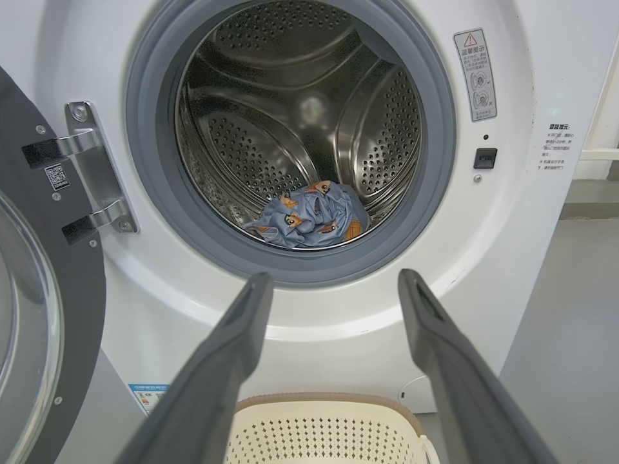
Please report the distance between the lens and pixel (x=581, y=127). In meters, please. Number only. 0.268
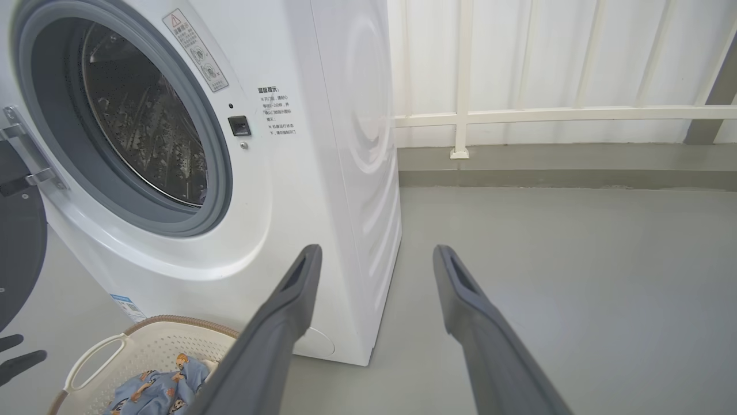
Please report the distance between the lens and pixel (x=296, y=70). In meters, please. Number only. 0.246
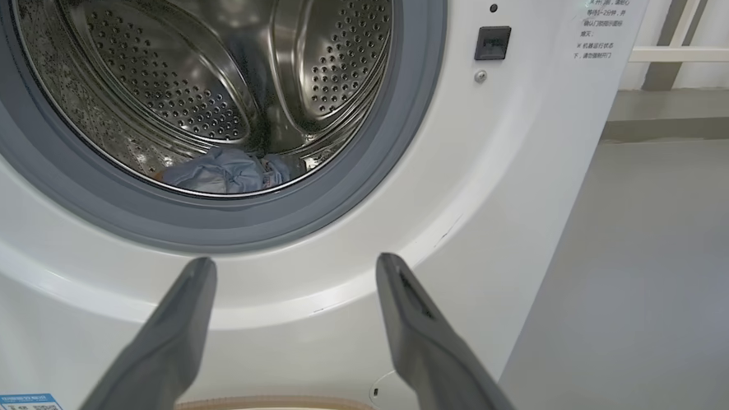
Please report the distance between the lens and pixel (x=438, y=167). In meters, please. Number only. 0.327
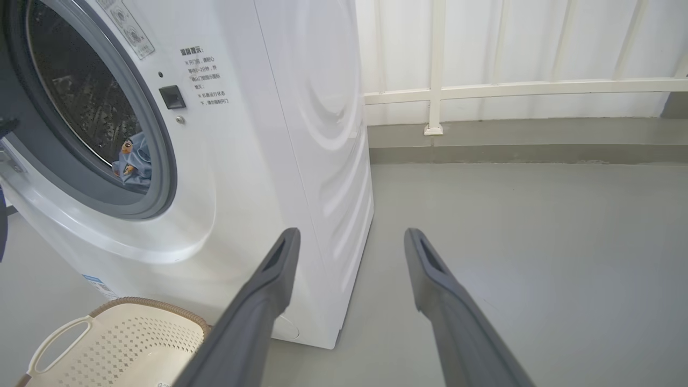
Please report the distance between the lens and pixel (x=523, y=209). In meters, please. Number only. 0.690
